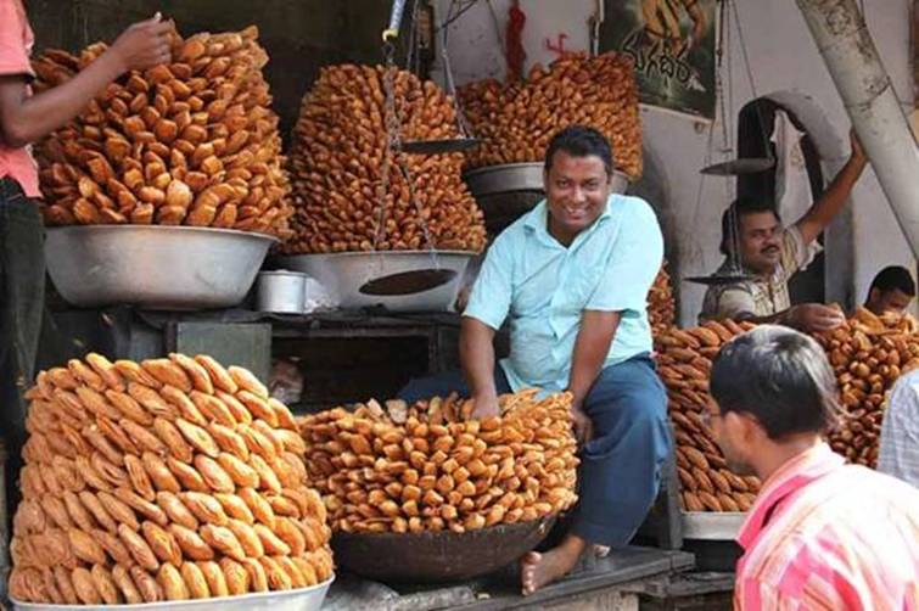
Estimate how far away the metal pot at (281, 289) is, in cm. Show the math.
Opposite edges: (255, 291), (306, 291)
Physical span ≈ 13.0 cm
Span in pixels = 306 - 255 = 51 px
Focal length ≈ 1200 px
Distance = focal length · physical span / span in pixels = 1200 · 13.0 / 51 = 305.9 cm
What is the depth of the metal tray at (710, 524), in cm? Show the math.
Opposite edges: (682, 525), (741, 526)
Physical span ≈ 16.1 cm
Span in pixels = √((741 - 682)² + (526 - 525)²) = 59 px
Distance = focal length · physical span / span in pixels = 1200 · 16.1 / 59 = 327.5 cm
